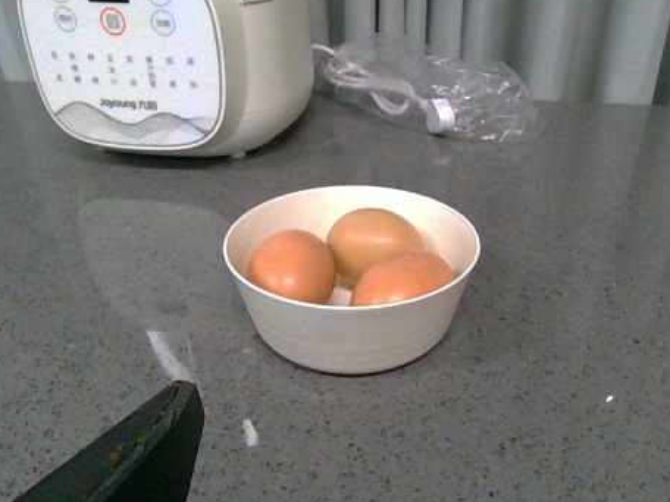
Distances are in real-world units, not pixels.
Operator: need distance point (437, 401) to point (354, 223)
Robot: 101 millimetres
Operator: depth of point (494, 479)
Robot: 209 millimetres or so.
Operator: Less than 680 millimetres from the camera: is that where point (354, 223) is? (Y/N)
Robot: Y
Operator: Next, the distance between point (168, 286) and point (522, 232).
Robot: The distance is about 225 millimetres.
